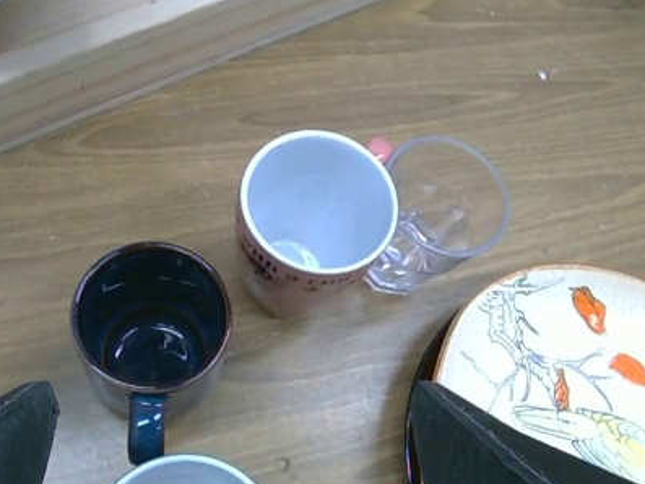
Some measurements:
Question: To bring the dark blue mug at x=151, y=319 and the gripper together by moving only the dark blue mug at x=151, y=319, which way should it go in the camera view: left or right?
A. left
B. right
Answer: B

Question: Would light from a torch held at the pink mug at x=317, y=205 have to travel left or right across the picture to reach the dark blue mug at x=151, y=319?
A. right
B. left
Answer: B

